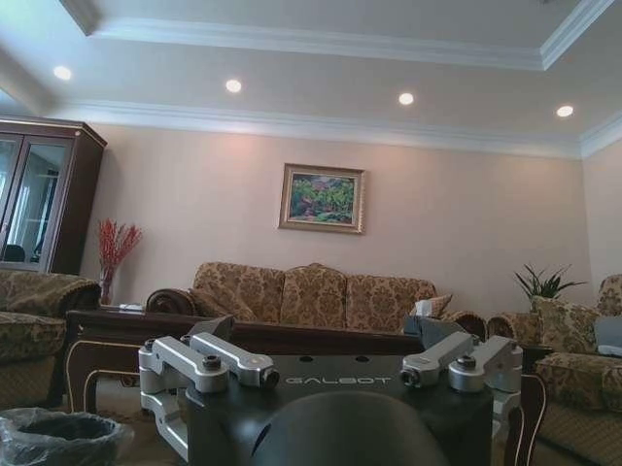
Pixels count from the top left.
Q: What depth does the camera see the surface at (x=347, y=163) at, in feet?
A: ~12.2 ft
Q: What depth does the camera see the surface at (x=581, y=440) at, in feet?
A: ~5.4 ft
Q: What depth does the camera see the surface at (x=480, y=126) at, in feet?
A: ~12.2 ft
